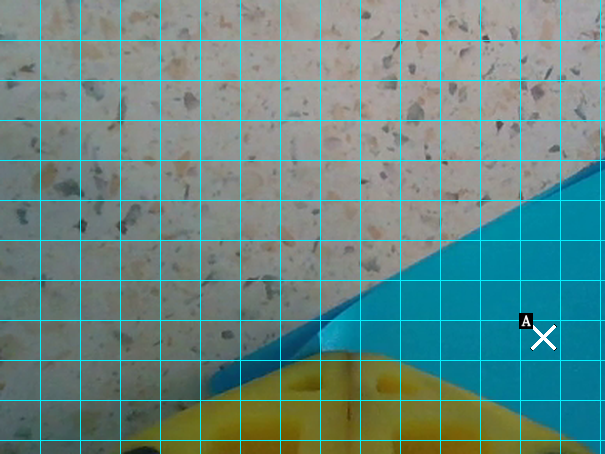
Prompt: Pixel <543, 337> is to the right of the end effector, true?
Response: Yes.

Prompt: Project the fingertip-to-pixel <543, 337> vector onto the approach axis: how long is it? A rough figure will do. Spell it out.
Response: Two centimetres.

